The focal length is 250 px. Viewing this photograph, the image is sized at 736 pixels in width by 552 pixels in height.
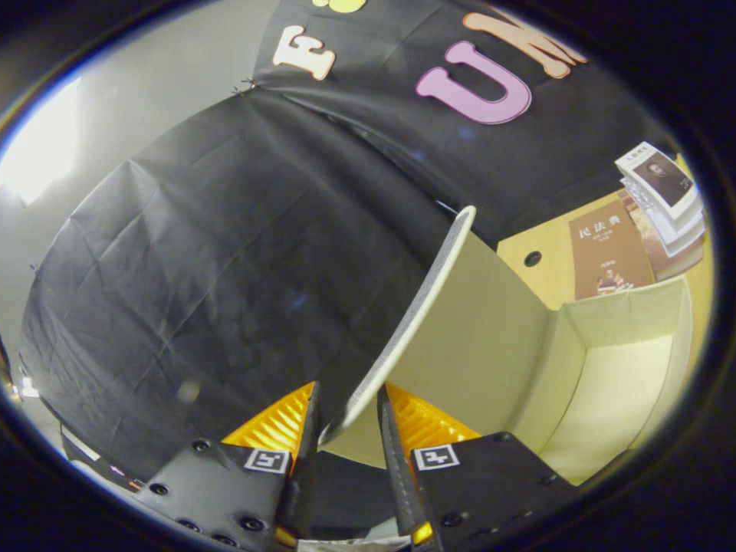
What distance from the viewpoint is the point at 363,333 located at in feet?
2.308

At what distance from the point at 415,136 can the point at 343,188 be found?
344 mm

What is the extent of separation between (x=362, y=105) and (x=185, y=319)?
0.996 m

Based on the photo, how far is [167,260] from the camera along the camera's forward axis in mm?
549

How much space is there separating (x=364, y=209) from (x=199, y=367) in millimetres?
739

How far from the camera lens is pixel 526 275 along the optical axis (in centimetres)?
58.4

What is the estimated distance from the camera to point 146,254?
1.718ft

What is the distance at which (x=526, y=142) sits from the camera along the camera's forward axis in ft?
1.814

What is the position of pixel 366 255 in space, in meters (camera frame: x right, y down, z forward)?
(-0.005, -0.071, 0.767)

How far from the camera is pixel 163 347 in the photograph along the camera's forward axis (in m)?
0.488

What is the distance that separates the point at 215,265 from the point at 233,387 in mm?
389

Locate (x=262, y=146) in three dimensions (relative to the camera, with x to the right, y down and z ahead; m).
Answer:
(-0.364, -0.539, 0.729)

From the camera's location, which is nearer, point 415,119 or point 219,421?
point 219,421

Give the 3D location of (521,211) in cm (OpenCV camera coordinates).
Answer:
(54.8, -26.4, 74.9)

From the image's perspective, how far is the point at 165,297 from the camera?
526mm

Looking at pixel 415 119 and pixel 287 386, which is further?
pixel 415 119

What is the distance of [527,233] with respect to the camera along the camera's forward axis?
0.680m

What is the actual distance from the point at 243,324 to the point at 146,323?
303 mm

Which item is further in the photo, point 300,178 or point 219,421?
point 300,178

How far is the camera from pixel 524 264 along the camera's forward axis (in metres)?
0.618

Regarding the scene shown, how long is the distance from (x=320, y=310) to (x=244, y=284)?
0.748 feet
